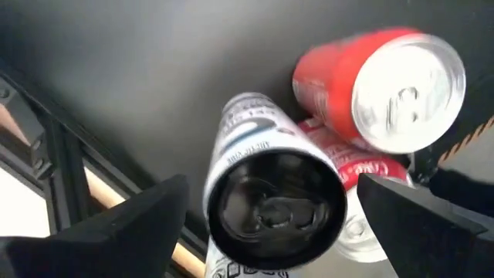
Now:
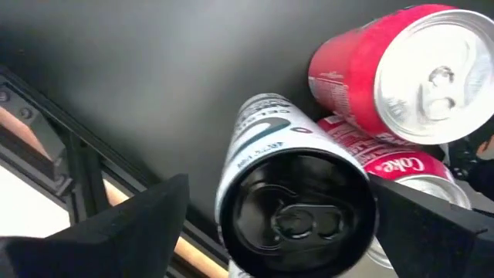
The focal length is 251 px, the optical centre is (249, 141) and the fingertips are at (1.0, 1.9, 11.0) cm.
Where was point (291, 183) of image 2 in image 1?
[273, 178]
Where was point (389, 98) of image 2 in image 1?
[364, 108]
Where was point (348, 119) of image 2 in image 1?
[326, 123]
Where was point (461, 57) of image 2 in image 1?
[426, 77]
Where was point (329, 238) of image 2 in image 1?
[304, 228]
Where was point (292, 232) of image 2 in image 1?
[272, 222]
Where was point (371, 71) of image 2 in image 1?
[350, 83]
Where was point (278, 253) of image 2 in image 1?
[258, 240]
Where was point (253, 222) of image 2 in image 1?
[237, 212]
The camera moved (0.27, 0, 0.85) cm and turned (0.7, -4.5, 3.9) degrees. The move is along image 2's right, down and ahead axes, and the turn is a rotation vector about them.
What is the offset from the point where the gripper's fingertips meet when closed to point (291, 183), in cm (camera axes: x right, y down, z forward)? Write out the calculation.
In image 1: (273, 178)
Lens distortion: small
Without the rotation = (273, 178) rotated by (-0.7, 4.5, -3.9) degrees = (296, 179)
Parallax in x = 296 - 291 = 5 px, too small to triangulate
Depth by eye ≈ 8.8 cm
Right of the camera = (x - centre x) · depth / focal length = (291 - 249) · 8.8 / 251 = 1.5 cm
Down from the camera = (y - centre y) · depth / focal length = (183 - 141) · 8.8 / 251 = 1.5 cm
From the fingertips = (right, down, depth) - fingertips = (1.5, 1.5, 8.8) - (1.0, 1.9, 11.0) = (0.5, -0.4, -2.2) cm
Between the fingers? maybe
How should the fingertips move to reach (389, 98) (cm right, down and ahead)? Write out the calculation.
In image 1: (364, 108)
Lens distortion: small
Without the rotation = (364, 108) rotated by (-0.7, 4.5, -3.9) degrees = (386, 101)
Parallax in x = 386 - 389 = -3 px, too small to triangulate
Depth by eye ≈ 10.9 cm
Right of the camera = (x - centre x) · depth / focal length = (389 - 249) · 10.9 / 251 = 6.1 cm
Down from the camera = (y - centre y) · depth / focal length = (98 - 141) · 10.9 / 251 = -1.9 cm
From the fingertips = (right, down, depth) - fingertips = (6.1, -1.9, 10.9) - (1.0, 1.9, 11.0) = (5.1, -3.8, -0.1) cm
Between the fingers? no
